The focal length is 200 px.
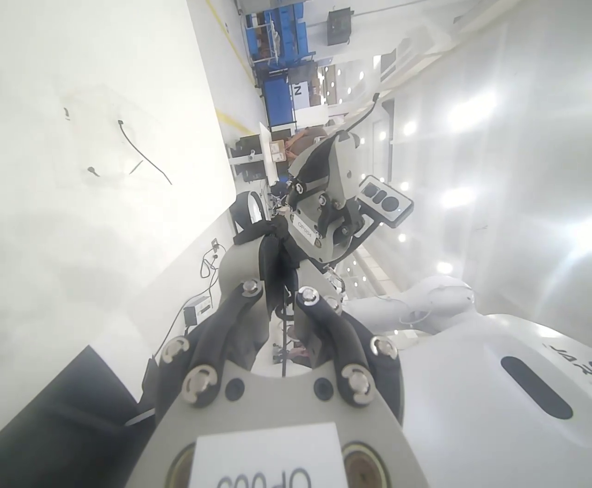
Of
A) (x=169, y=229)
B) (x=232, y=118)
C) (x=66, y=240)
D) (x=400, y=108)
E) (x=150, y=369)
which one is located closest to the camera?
(x=66, y=240)

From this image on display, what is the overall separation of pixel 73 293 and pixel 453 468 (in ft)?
1.436

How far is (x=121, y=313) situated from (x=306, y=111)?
6.614m

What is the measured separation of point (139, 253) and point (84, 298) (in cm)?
8.6

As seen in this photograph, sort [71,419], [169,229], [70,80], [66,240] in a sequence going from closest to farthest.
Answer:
[66,240] → [70,80] → [169,229] → [71,419]

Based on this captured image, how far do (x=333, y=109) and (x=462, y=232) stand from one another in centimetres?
468.9

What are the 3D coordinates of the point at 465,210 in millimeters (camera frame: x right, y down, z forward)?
(3349, -601, 3823)

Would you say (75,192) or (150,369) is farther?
(150,369)

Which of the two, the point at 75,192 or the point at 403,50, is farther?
the point at 403,50

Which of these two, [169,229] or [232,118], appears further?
[232,118]

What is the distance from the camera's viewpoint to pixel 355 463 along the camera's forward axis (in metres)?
0.047

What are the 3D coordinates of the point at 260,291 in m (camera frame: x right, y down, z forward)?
(-0.011, 0.022, 0.094)

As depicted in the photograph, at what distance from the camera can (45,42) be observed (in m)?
0.203

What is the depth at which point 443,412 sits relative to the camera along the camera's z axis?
26.2 cm

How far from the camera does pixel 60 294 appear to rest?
0.614 ft

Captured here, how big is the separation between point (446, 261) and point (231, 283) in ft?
17.625

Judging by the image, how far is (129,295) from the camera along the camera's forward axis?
0.257m

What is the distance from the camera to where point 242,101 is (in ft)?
12.134

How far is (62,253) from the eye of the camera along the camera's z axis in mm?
193

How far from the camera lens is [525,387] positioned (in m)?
0.250

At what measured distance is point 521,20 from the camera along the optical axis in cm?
285.1

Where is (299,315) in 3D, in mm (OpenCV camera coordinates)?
(6, 32, 89)

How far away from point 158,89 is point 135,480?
50.7 centimetres
